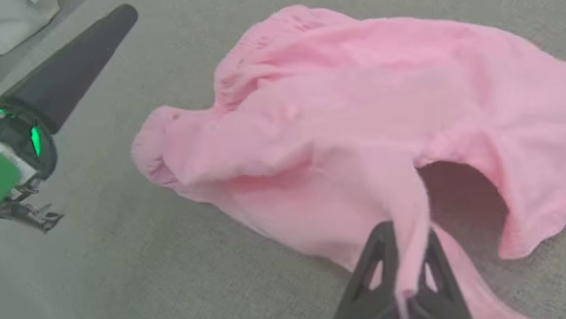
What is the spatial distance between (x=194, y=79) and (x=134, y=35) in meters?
0.13

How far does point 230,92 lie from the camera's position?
0.33 m

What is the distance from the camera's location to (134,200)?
38.7 cm

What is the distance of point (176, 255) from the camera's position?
340 mm

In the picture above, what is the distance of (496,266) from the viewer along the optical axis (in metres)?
0.23

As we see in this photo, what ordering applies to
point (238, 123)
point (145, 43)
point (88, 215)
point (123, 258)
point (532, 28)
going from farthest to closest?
point (145, 43), point (88, 215), point (123, 258), point (532, 28), point (238, 123)

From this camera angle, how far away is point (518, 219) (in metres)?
0.20

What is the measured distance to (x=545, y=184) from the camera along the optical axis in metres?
0.20

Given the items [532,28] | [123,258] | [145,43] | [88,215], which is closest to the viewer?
[532,28]

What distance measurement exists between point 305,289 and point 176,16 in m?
0.35

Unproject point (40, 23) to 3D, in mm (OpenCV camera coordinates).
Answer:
(-721, -409, 1539)

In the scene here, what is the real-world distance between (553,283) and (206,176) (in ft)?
0.68

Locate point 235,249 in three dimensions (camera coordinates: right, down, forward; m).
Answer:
(-0.032, 0.064, 0.317)

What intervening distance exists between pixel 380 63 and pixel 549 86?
0.11 m

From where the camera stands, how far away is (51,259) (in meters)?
0.40

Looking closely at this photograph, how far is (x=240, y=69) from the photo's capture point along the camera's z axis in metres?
0.33

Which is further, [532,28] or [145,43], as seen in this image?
[145,43]

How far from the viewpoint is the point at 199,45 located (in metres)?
0.46

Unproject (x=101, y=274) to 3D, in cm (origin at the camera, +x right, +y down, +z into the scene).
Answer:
(-13.8, 9.0, 36.9)

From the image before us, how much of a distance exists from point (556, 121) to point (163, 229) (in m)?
0.29

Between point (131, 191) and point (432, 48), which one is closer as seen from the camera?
point (432, 48)

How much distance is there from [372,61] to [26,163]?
204 millimetres

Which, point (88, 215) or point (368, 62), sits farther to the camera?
point (88, 215)
